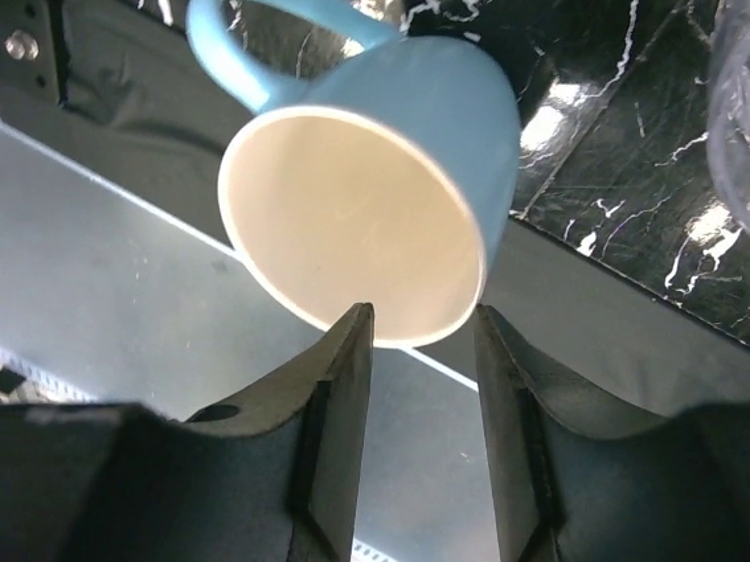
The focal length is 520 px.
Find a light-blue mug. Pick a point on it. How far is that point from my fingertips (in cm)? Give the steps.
Where the fingertips would meet: at (422, 317), depth ≈ 14.9 cm
Light-blue mug: at (384, 122), depth ≈ 12.1 cm
Forward = object depth − fingertip depth = 12.1 − 14.9 = -2.8 cm
Right of the fingertips ≈ -0.9 cm
Down from the fingertips ≈ -4.9 cm
Total distance = √(forward² + right² + down²) = √((-2.8)² + (-0.9)² + (-4.9)²) = 5.7 cm
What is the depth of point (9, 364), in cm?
56.1
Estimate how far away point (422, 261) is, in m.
0.161
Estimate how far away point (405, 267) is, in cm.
16.5
